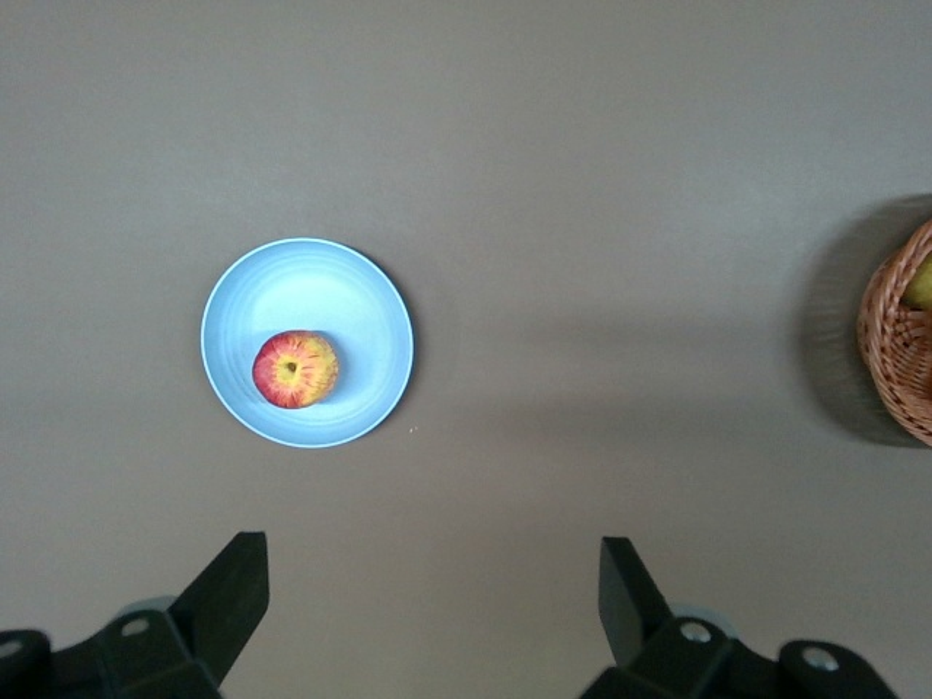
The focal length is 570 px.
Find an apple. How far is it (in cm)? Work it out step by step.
Location: (296, 367)
Edge pixels: (257, 385), (334, 352)
Span in pixels = √((334 - 257)² + (385 - 352)²) = 84 px
Real span ≈ 7.2 cm
Distance = focal length · real span / span in pixels = 570 · 7.2 / 84 = 48.9 cm
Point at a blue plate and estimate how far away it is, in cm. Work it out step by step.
Location: (299, 283)
Edge pixels: (201, 343), (412, 343)
Span in pixels = 412 - 201 = 211 px
Real span ≈ 19.7 cm
Distance = focal length · real span / span in pixels = 570 · 19.7 / 211 = 53.2 cm
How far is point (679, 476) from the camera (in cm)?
57.8
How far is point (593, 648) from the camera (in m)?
0.610
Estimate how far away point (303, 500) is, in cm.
57.8
